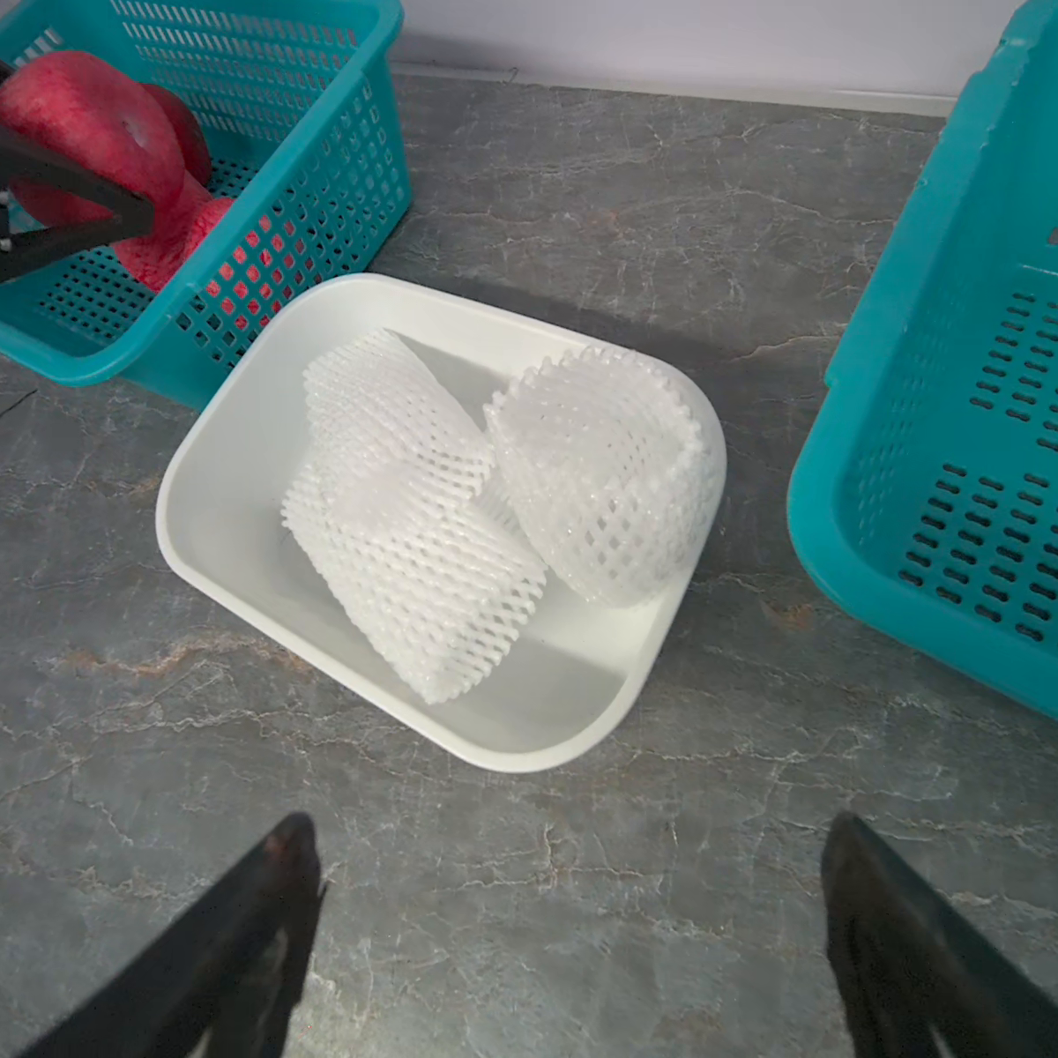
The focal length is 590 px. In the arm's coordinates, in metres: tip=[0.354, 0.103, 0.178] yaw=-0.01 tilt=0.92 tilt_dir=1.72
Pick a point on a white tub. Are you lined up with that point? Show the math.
White tub: pixel (207, 549)
Spot straight below the gripper: (648, 831)
Offset right in the image ≈ -0.195 m
Offset up in the image ≈ 0.108 m
Image right, in the arm's axes = (cos(yaw), sin(yaw)) = (cos(-0.01), sin(-0.01)) = (1.000, -0.010)
Image up, in the arm's axes = (-sin(yaw), cos(yaw)) = (0.010, 1.000)
Move = offset right * image right + offset up * image up = -0.195 * (1.000, -0.010) + 0.108 * (0.010, 1.000) = (-0.194, 0.110) m
New position = tip + move = (0.354, 0.103) + (-0.194, 0.110) = (0.160, 0.213) m
Distance to move = sqrt((-0.194)^2 + 0.110^2) = 0.223 m
Lined up (within 0.02 m)? 0.223 >= 0.02, so no
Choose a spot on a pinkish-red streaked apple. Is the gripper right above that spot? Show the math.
Pinkish-red streaked apple: pixel (79, 120)
Spot straight below the gripper: (648, 831)
Offset right in the image ≈ -0.251 m
Offset up in the image ≈ 0.290 m
Image right, in the arm's axes = (cos(yaw), sin(yaw)) = (cos(-0.01), sin(-0.01)) = (1.000, -0.010)
Image up, in the arm's axes = (-sin(yaw), cos(yaw)) = (0.010, 1.000)
Move = offset right * image right + offset up * image up = -0.251 * (1.000, -0.010) + 0.290 * (0.010, 1.000) = (-0.248, 0.293) m
New position = tip + move = (0.354, 0.103) + (-0.248, 0.293) = (0.106, 0.396) m
Distance to move = sqrt((-0.248)^2 + 0.293^2) = 0.384 m
Lined up (within 0.02 m)? 0.384 >= 0.02, so no
